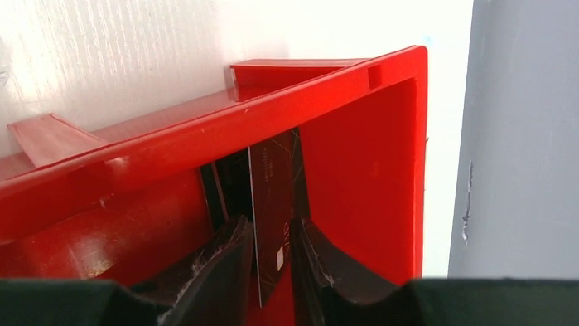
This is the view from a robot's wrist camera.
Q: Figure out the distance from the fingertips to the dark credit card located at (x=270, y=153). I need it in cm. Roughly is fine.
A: 3 cm
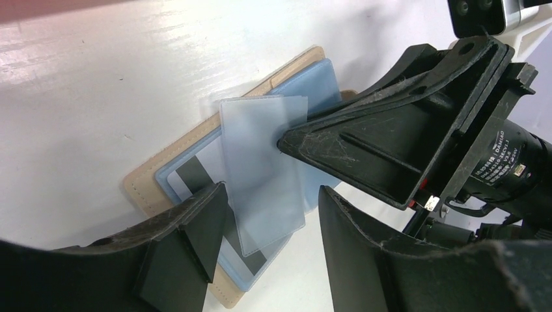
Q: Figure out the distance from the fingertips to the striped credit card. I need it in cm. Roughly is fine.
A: 4 cm
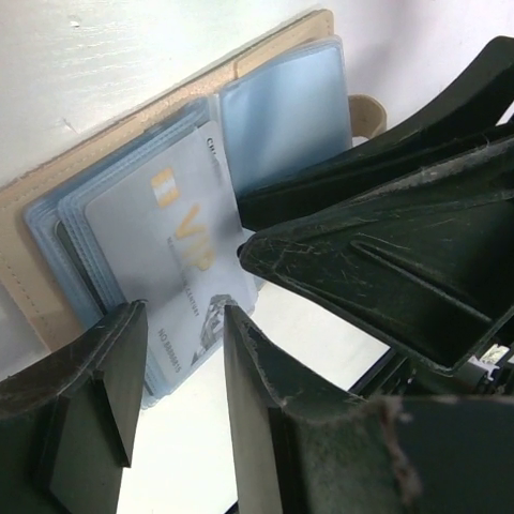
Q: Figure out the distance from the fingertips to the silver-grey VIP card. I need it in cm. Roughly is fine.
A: 3 cm
